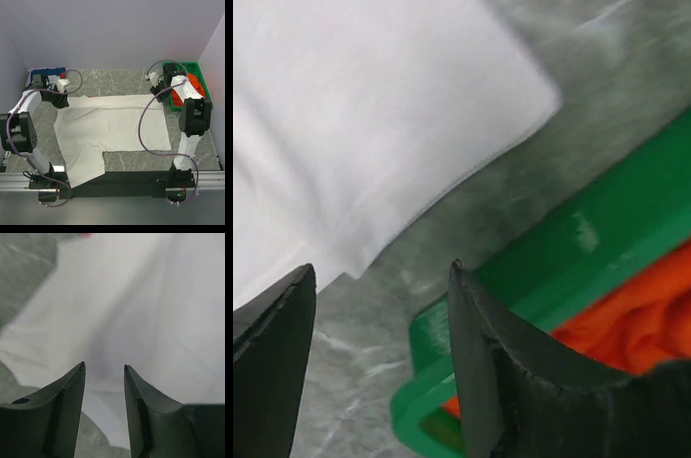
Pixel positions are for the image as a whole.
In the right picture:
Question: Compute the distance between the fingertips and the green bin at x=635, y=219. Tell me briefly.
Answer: 4.0 inches.

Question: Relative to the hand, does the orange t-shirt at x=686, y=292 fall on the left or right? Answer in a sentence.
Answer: I'm going with right.

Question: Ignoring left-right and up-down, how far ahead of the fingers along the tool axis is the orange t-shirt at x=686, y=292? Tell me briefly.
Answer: Around 1.4 inches to go.

